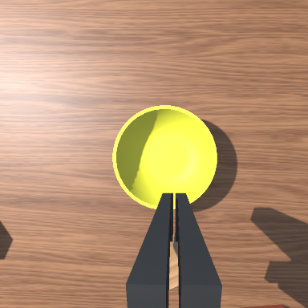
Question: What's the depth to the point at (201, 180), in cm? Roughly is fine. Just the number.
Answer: 20

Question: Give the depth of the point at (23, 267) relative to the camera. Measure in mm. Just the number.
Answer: 244

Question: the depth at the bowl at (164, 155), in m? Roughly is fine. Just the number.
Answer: 0.22

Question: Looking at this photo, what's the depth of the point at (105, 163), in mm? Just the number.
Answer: 231

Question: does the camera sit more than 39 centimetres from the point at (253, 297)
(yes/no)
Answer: No.

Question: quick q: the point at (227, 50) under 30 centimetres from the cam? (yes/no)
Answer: Yes.

